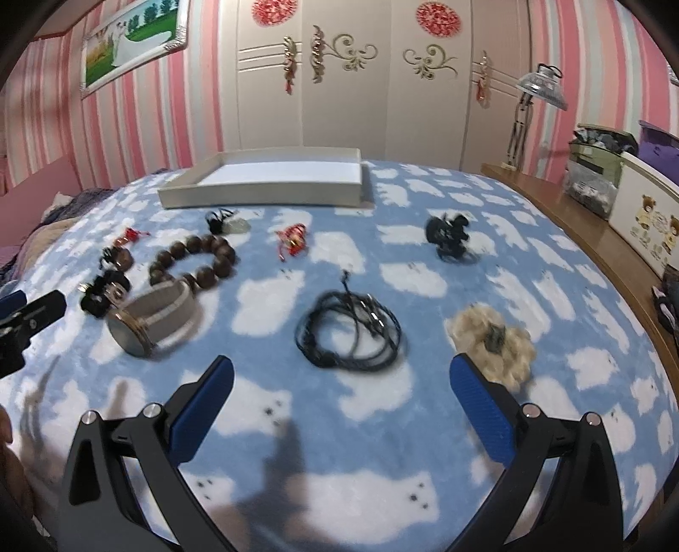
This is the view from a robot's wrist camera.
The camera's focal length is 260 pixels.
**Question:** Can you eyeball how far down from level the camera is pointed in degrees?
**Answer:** 39°

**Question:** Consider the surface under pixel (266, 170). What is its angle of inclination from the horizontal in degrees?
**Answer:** 1°

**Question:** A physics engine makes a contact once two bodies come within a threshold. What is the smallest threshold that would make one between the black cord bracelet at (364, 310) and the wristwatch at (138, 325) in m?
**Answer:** 0.079 m

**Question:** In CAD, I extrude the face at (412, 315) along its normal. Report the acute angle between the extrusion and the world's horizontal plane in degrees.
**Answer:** 90°

